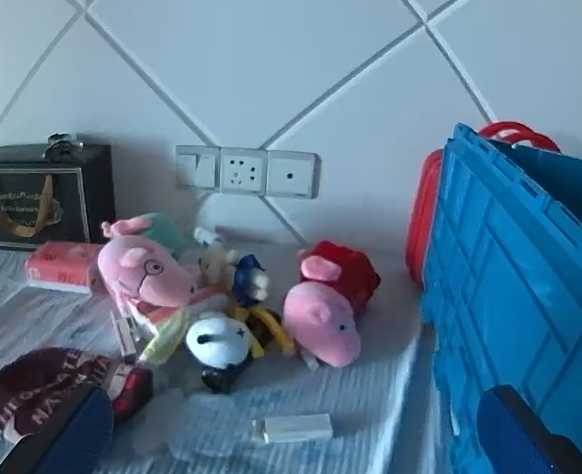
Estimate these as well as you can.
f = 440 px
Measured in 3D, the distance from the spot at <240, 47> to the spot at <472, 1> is 379 millimetres.
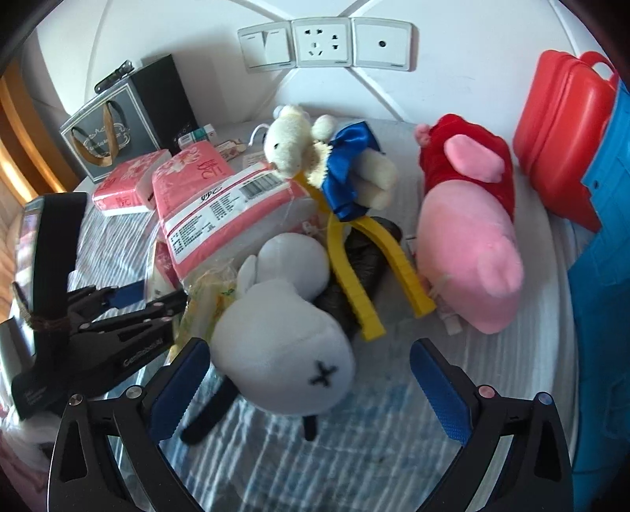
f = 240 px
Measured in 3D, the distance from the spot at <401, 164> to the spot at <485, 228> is 177 millimetres.
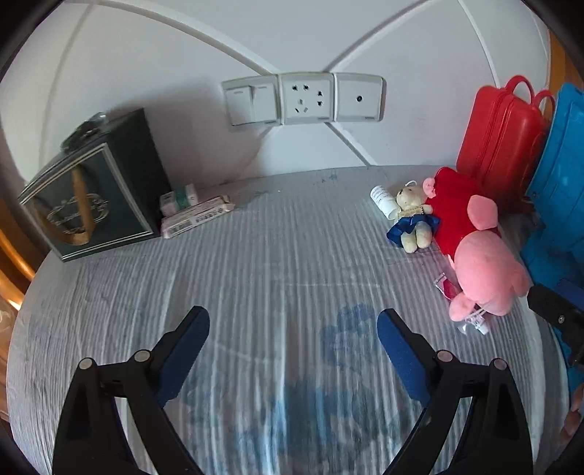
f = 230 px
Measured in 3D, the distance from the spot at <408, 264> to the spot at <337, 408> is 153 millimetres.
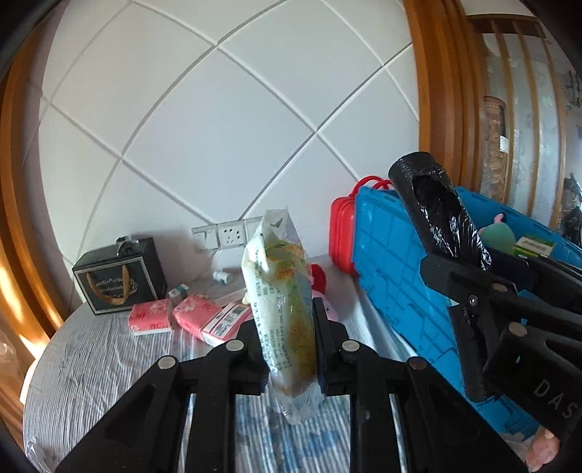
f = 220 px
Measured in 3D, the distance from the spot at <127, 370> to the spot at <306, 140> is 723 millimetres.
